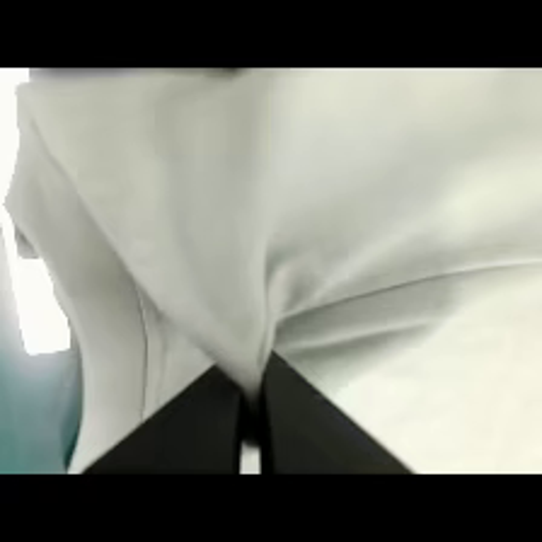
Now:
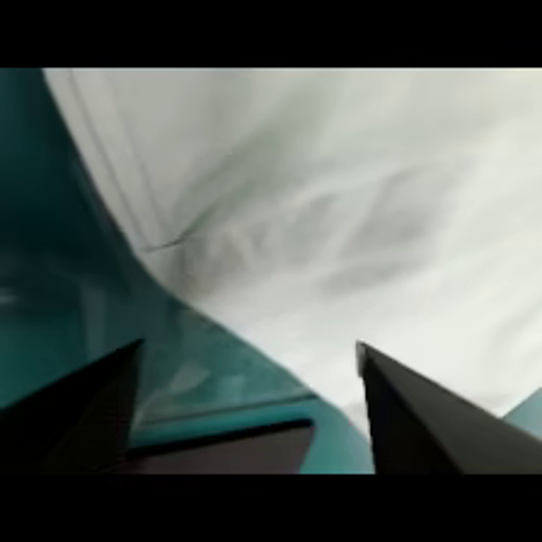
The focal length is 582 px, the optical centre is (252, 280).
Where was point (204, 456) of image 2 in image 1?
out of view
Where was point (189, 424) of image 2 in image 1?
out of view
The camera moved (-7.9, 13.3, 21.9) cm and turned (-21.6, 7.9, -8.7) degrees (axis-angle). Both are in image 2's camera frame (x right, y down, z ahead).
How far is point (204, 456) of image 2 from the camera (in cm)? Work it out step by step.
Match in image 1: out of view, so can't triangulate
Depth ≈ 24.4 cm
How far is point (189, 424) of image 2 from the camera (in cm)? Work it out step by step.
Match in image 1: out of view, so can't triangulate
Depth ≈ 23.4 cm
